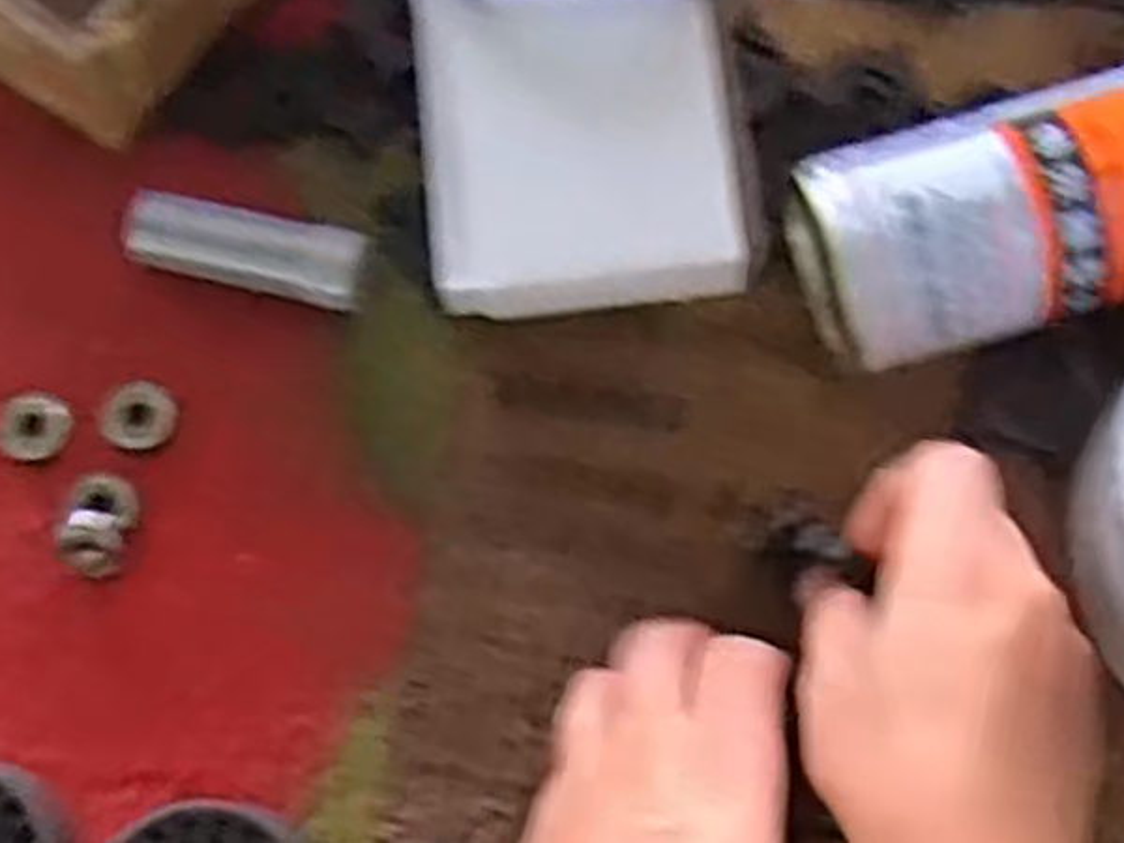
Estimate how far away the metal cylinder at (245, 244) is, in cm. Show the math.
Edge pixels: (124, 221), (361, 275)
Real span ≈ 7.9 cm
Span in the image = √((361 - 124)² + (275 - 221)²) = 243 px
Focal length ≈ 1350 px
Depth = focal length × real span / span in the image = 1350 × 7.9 / 243 = 43.9 cm
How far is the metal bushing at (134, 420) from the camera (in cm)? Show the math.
Edge pixels: (98, 415), (179, 415)
Real span ≈ 2.6 cm
Span in the image = 179 - 98 = 81 px
Depth = focal length × real span / span in the image = 1350 × 2.6 / 81 = 43.3 cm
